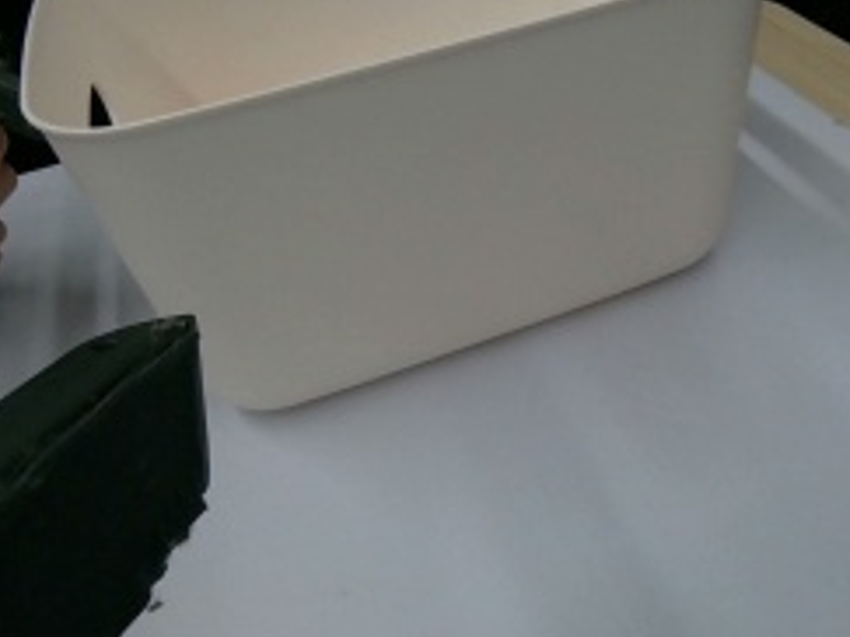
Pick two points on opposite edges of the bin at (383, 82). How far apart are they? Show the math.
Physical span ≈ 23.2 cm
Opposite edges: (90, 196), (754, 40)
Span in the image = √((754 - 90)² + (196 - 40)²) = 682 px
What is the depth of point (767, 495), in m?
0.269
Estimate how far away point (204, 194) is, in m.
0.232
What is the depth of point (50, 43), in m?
0.285
